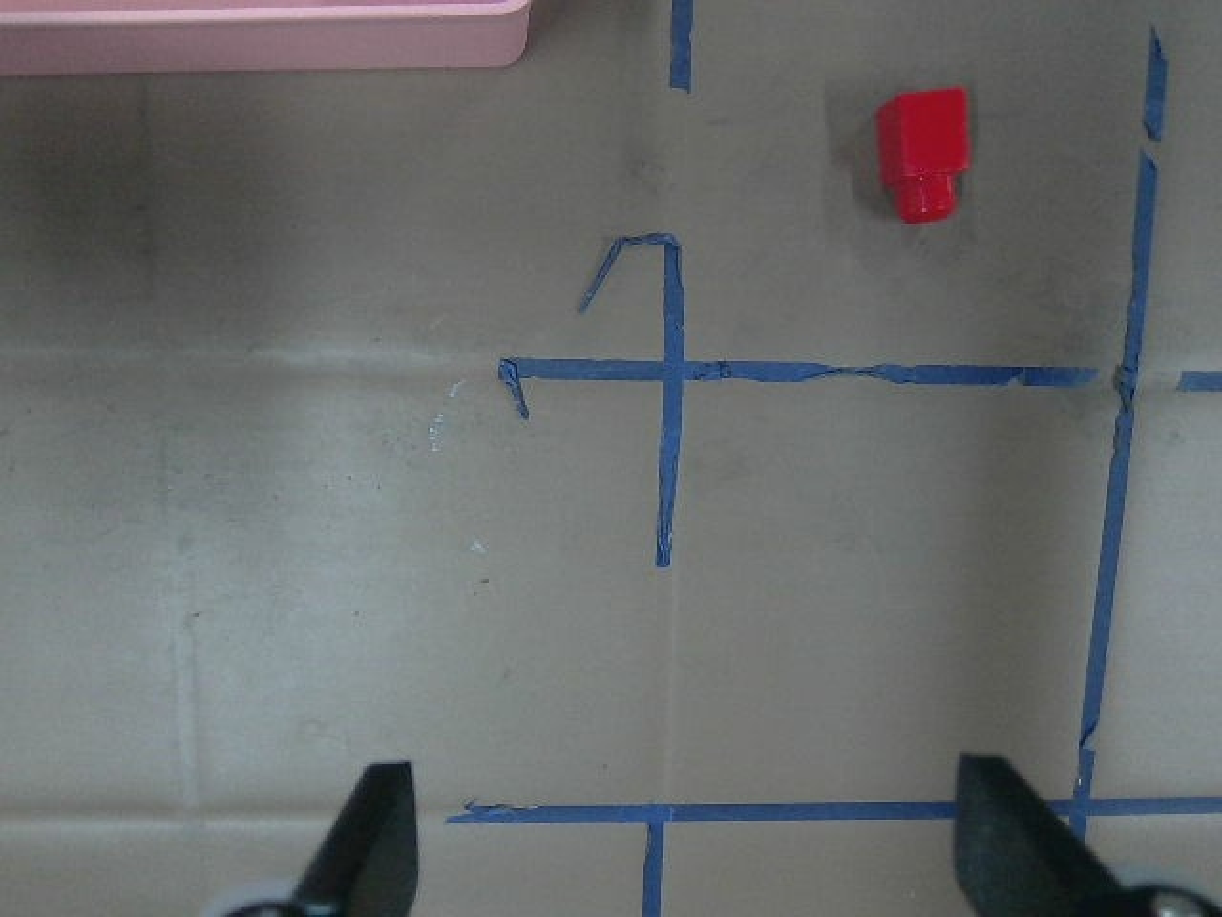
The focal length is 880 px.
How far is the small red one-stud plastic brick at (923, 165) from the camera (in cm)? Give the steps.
Actual size ≈ 5.9 cm
Endpoints: (923, 90), (923, 222)
Apparent size = 222 - 90 = 132 px
Depth = focal length × actual size / apparent size = 880 × 5.9 / 132 = 39.3 cm
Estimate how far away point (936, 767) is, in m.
0.488
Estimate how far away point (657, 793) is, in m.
0.481
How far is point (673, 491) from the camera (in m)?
0.456
